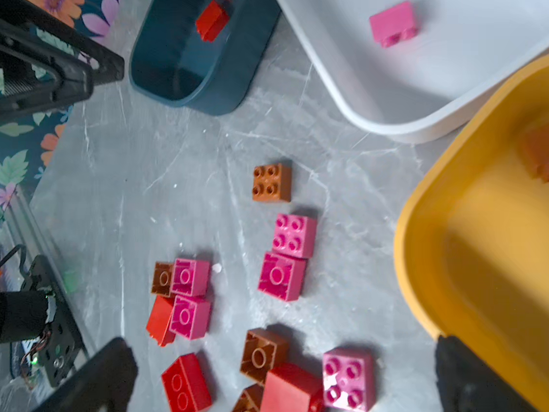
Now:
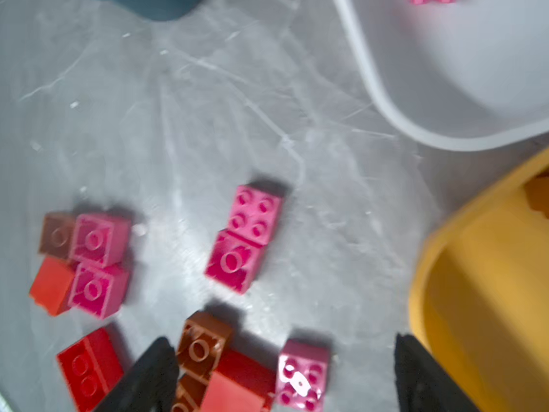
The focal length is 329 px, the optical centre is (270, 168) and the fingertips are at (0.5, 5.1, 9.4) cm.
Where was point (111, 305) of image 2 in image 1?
[197, 329]
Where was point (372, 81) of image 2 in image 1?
[341, 103]
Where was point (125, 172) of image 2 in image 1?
[206, 226]
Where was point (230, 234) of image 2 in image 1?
[274, 252]
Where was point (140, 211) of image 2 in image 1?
[217, 253]
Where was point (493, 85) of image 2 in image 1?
[454, 80]
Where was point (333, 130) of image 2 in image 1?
[347, 157]
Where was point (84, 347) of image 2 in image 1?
[179, 367]
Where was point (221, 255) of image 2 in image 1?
[269, 271]
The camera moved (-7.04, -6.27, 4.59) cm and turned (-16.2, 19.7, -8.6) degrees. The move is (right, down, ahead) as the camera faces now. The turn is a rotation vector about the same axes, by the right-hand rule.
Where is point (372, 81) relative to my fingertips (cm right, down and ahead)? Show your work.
Same point in image 1: (341, 103)
Lens distortion: small
With the camera's turn undone = (341, 103) rotated by (16.2, -19.7, 8.6) degrees = (245, 4)
Parallax in x = 245 - 372 = -127 px
Pixels from centre = 245 - 270 = -25 px
Depth = (focal length * move right - pixels from centre * move ahead) / parallax = (329 * (-7.04) - (-25) * 4.59) / (-127) = (-2316.16 - (-114.75)) / (-127) = -2201.41 / (-127) = 17.3 cm
Right of the camera: about 5.3 cm
Down from the camera: about -4.3 cm
Offset = (right, down, depth) - fingertips = (5.3, -4.3, 17.3) - (0.5, 5.1, 9.4) = (4.8, -9.4, 7.9) cm
Between the fingers? no
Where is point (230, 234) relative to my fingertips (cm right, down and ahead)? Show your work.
Same point in image 1: (274, 252)
Lens distortion: small
With the camera's turn undone = (274, 252) rotated by (16.2, -19.7, 8.6) degrees = (152, 150)
Parallax in y = 150 - 234 = -84 px
Pixels from centre = 150 - 168 = -18 px
Depth = (focal length * move down - pixels from centre * move ahead) / parallax = (329 * (-6.27) - (-18) * 4.59) / (-84) = (-2062.83 - (-82.62)) / (-84) = -1980.21 / (-84) = 23.6 cm
Right of the camera: about -2.9 cm
Down from the camera: about 4.4 cm
Offset = (right, down, depth) - fingertips = (-2.9, 4.4, 23.6) - (0.5, 5.1, 9.4) = (-3.4, -0.7, 14.2) cm
Between the fingers? no
